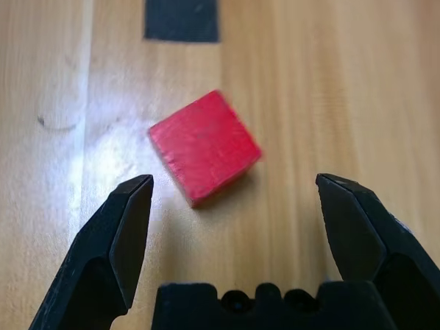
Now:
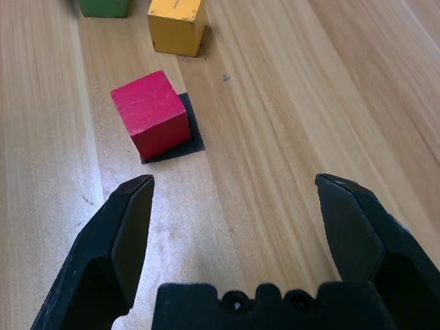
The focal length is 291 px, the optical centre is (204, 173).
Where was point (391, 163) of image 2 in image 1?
[423, 117]
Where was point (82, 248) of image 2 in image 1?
on the gripper
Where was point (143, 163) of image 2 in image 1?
[145, 37]
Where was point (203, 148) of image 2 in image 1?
[219, 40]
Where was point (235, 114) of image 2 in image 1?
[266, 14]
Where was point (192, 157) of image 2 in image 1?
[203, 47]
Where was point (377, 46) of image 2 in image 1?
out of view
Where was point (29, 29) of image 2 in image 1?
out of view
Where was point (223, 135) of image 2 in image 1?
[245, 33]
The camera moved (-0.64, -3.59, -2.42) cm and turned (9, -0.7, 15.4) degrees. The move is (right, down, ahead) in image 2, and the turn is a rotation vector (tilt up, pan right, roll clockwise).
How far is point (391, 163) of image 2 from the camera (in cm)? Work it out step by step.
Match in image 1: (423, 117)
Lens distortion: small
With the camera's turn undone = (423, 117) rotated by (-9, 0.7, -15.4) degrees = (405, 108)
Disparity in y = 108 - 163 = -55 px
Pixels from centre = 108 - 173 = -65 px
Depth = (focal length * move down - pixels from centre * move ahead) / disparity = (291 * (-3.59) - (-65) * (-2.42)) / (-55) = (-1044.69 - 157.3) / (-55) = -1201.99 / (-55) = 21.9 cm
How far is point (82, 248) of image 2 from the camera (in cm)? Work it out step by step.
Match in image 1: it moves with the camera, so can't triangulate
Estimated depth: about 8.0 cm
